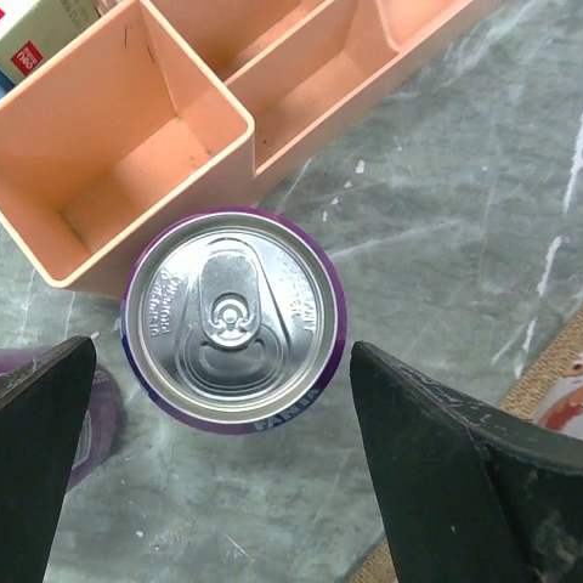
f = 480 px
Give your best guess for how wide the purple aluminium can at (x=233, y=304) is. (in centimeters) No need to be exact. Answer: Approx. 6 cm.
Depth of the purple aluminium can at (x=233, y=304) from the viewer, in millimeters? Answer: Approx. 121 mm.
